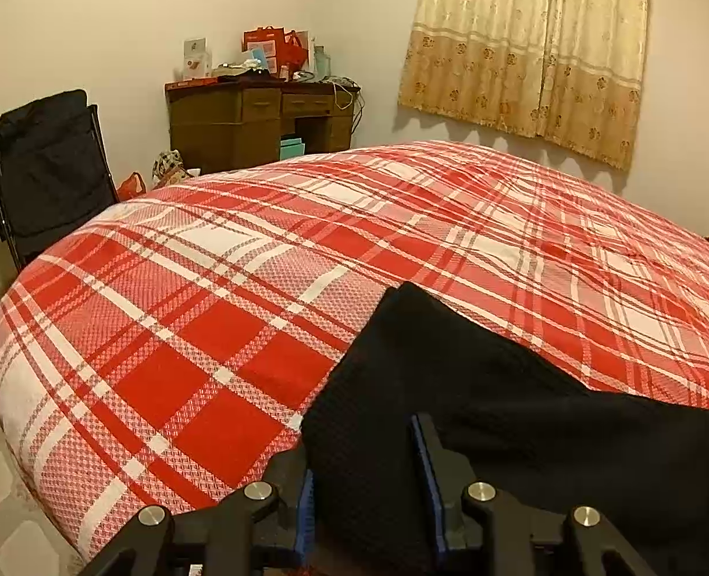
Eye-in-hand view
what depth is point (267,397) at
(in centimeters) 13.4 centimeters.
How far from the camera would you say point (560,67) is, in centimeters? 153.3 centimeters.
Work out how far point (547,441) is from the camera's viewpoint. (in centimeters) 11.4 centimeters.
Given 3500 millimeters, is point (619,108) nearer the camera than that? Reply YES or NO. YES.
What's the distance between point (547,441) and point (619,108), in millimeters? 2284 millimeters.
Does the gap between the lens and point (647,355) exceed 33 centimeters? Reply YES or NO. NO.
